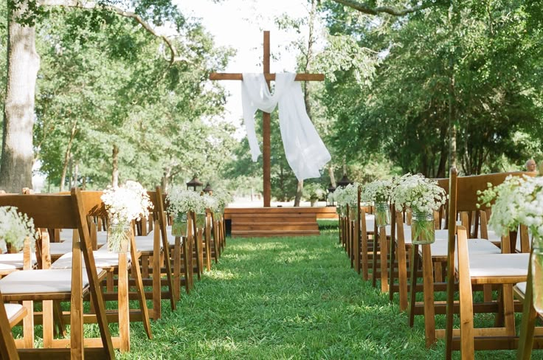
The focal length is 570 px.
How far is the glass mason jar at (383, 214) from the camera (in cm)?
517.6
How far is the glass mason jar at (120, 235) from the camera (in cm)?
374.0
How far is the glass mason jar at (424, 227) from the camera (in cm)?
355.3
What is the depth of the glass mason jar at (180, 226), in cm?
501.6
